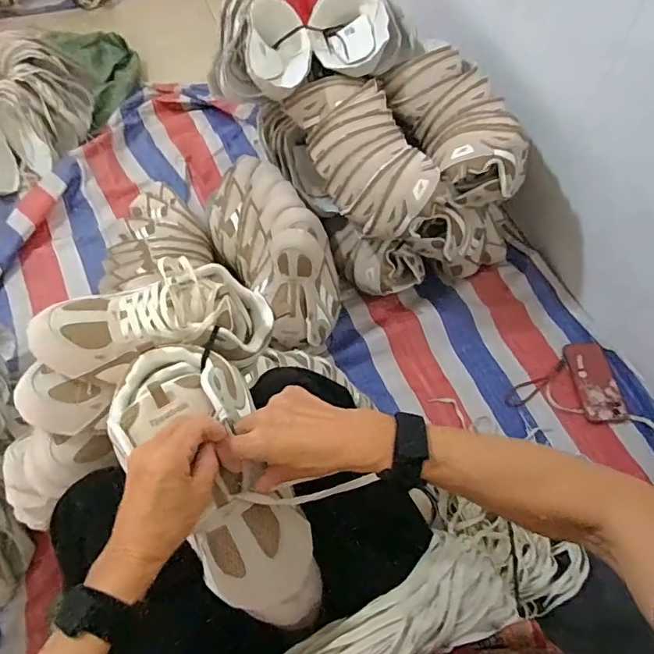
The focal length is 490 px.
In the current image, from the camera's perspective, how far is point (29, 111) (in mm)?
1167

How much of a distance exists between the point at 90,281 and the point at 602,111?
41.57 inches

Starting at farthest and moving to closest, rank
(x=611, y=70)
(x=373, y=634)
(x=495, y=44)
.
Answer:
(x=495, y=44)
(x=611, y=70)
(x=373, y=634)

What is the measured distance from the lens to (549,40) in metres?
0.899

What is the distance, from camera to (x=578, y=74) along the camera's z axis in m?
0.848

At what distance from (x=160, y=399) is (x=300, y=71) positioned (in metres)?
0.693

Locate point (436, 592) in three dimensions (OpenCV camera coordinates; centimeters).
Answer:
(9.5, 23.1, 42.3)

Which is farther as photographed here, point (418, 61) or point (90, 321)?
point (418, 61)

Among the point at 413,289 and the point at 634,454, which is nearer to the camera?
the point at 634,454

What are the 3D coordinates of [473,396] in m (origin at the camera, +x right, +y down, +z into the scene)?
(0.270, 0.129, 0.899)

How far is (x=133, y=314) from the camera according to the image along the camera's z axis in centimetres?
52.7

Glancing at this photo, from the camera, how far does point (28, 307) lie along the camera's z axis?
1029 mm

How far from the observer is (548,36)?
89.6 centimetres

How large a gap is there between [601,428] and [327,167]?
67.7cm

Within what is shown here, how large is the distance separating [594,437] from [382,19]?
2.846ft

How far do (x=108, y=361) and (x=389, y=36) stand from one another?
0.767 metres

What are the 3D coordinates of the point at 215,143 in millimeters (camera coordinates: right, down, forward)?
(-297, -488, 1290)

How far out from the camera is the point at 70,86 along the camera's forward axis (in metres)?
1.239

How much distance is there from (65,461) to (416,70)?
83.8 centimetres

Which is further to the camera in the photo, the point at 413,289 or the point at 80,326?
the point at 413,289

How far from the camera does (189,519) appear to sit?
0.356 m

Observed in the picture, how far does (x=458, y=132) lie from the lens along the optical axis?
858 mm

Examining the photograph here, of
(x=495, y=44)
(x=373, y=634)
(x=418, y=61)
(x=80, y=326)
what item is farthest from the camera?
(x=495, y=44)
